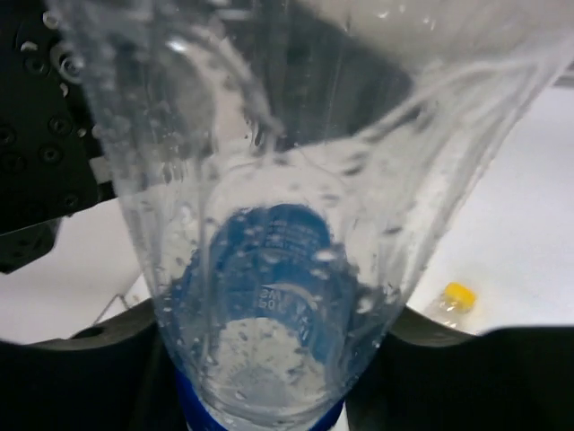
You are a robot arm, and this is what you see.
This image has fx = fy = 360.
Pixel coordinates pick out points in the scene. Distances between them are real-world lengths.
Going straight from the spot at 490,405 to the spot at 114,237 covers 84 cm.
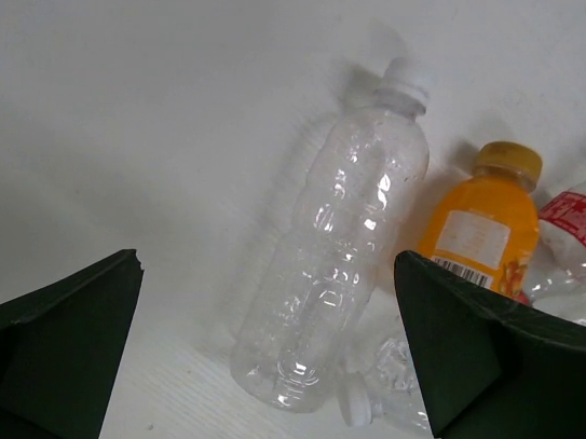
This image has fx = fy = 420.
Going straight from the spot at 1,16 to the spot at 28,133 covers 6 cm.
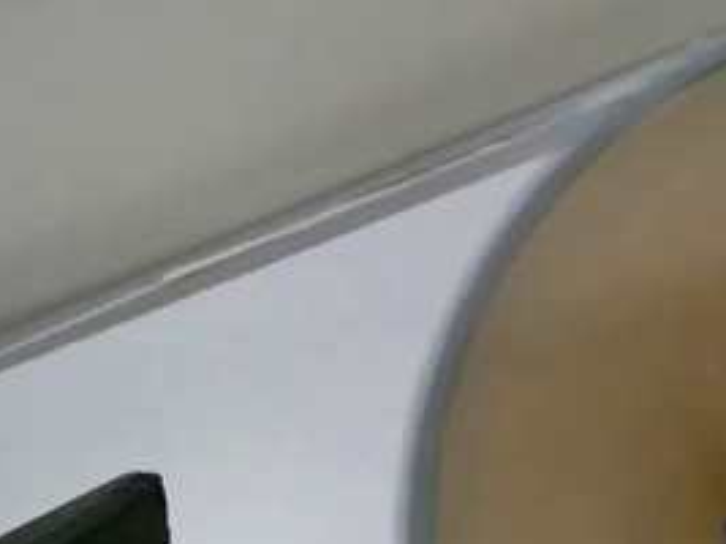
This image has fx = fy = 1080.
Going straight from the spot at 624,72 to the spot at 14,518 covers 47 cm.
